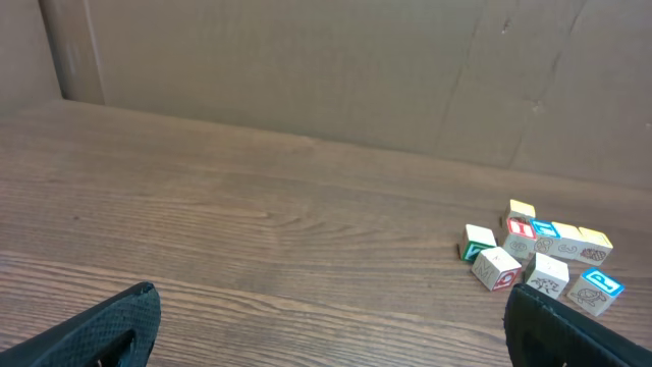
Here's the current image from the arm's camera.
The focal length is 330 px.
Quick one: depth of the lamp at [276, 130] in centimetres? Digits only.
No lamp visible.

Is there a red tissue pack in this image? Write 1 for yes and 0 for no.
0

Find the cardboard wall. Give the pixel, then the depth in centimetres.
[306, 61], 56.1 cm

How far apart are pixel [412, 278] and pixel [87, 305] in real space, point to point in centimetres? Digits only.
29.4

